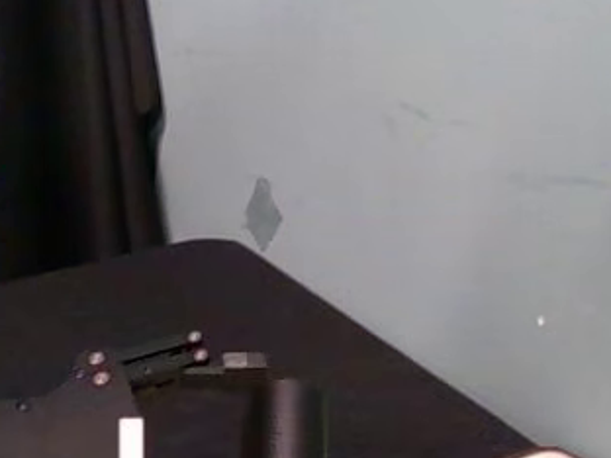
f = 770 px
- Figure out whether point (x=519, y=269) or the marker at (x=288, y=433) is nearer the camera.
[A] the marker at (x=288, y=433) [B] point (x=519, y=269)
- A
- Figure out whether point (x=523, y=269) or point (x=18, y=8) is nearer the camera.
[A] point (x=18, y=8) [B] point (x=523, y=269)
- B
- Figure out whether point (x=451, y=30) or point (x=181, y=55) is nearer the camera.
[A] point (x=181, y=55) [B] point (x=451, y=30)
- B
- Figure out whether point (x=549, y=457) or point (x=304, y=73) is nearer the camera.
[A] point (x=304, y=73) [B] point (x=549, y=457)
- B
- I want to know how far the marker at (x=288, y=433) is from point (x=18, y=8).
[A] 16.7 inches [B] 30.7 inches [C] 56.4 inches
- B
